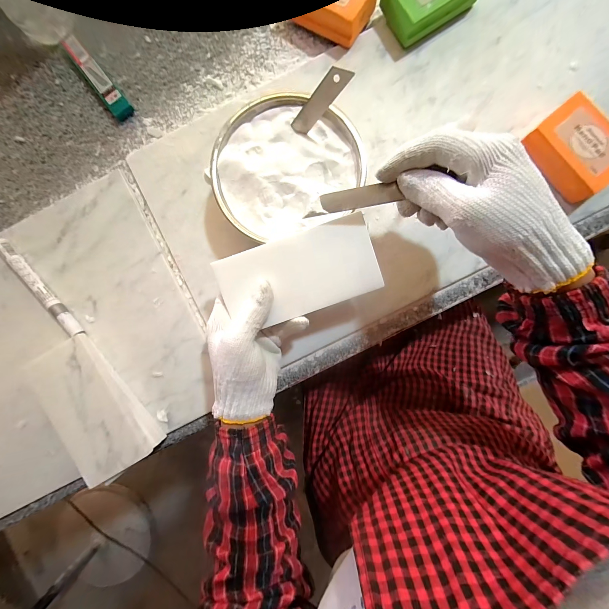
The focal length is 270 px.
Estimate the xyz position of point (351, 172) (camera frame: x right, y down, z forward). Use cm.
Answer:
(4.7, -13.1, 26.8)

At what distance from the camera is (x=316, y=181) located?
0.900ft

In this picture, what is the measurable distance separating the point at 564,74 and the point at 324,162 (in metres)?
0.309

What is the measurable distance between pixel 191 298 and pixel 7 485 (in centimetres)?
32.0

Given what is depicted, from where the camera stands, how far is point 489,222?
17.8cm

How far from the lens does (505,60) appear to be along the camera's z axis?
1.021 feet

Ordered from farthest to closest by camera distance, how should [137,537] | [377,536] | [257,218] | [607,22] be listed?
[137,537]
[607,22]
[257,218]
[377,536]

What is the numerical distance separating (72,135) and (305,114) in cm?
29.6

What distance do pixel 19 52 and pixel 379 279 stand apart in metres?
0.516

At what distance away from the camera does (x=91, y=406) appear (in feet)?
0.937

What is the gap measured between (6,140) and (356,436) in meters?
0.590

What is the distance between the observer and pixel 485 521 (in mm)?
192

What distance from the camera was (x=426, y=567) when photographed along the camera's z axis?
0.172m

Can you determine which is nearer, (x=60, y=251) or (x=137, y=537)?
(x=60, y=251)

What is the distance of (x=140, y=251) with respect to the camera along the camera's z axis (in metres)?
0.311

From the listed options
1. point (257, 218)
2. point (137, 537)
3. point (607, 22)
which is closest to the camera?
point (257, 218)

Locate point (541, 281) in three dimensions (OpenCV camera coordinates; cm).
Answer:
(16.6, -1.6, 18.8)

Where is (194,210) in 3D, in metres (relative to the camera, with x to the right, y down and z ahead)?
(-0.129, -0.110, 0.314)

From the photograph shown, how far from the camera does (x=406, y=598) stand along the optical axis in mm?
157

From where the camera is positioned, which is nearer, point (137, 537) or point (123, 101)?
point (123, 101)

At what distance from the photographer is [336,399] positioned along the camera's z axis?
42.9 centimetres

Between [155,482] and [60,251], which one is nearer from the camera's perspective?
[60,251]

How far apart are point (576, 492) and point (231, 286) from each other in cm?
29.1
